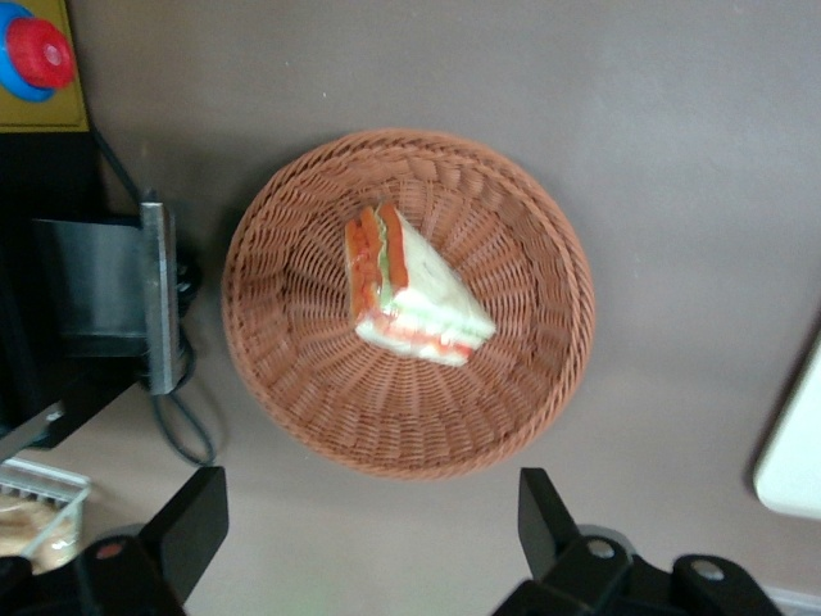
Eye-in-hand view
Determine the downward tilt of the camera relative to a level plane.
About 69 deg.
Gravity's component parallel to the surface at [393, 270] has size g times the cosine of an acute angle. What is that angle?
About 23 deg.
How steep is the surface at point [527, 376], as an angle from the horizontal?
About 61 deg.
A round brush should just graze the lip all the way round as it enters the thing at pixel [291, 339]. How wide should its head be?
About 27 centimetres.
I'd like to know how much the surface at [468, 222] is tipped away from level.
About 6 deg.
